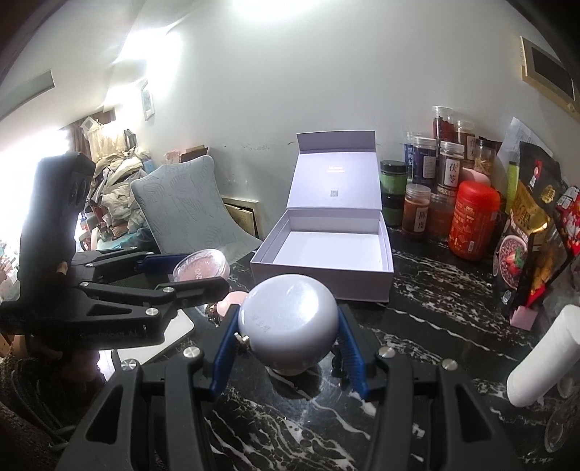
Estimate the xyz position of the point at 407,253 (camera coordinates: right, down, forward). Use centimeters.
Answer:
(25.3, 0.6, 42.5)

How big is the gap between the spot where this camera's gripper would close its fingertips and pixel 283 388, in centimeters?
16.2

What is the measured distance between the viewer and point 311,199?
1.730ft

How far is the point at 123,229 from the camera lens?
1704 mm

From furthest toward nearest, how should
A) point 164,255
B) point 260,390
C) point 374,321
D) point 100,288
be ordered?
1. point 374,321
2. point 260,390
3. point 164,255
4. point 100,288

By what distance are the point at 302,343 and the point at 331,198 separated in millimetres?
462

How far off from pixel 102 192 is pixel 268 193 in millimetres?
1942

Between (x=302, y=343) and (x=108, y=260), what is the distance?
173mm

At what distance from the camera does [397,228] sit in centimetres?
51.9

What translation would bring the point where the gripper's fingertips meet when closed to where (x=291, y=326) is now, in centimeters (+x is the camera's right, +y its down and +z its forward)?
(0.0, -0.3, -3.3)

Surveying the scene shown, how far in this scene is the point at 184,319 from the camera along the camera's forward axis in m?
0.331

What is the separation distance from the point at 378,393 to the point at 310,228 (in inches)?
19.48

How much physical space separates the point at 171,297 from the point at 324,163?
553 mm

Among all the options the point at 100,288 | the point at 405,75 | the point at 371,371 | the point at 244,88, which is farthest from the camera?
the point at 244,88

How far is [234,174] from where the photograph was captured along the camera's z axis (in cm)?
110.6

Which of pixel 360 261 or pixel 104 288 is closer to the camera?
pixel 104 288

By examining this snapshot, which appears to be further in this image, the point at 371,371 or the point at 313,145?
the point at 313,145

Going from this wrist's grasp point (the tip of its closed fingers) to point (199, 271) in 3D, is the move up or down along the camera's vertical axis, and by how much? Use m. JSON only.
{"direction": "up", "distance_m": 0.019}

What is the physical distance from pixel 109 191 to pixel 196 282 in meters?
2.410

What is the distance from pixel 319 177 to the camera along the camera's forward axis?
21.82 inches

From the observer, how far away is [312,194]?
0.535 metres

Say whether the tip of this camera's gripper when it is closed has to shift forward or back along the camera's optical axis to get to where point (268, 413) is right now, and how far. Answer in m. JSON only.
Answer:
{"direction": "forward", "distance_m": 0.072}

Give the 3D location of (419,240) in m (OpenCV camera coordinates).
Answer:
(0.310, -0.026, 0.461)

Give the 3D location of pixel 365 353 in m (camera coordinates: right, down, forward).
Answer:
(0.030, 0.040, 0.076)

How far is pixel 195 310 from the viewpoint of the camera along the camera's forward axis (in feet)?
1.173

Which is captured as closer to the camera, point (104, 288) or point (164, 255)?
point (104, 288)

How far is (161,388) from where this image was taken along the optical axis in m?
0.061
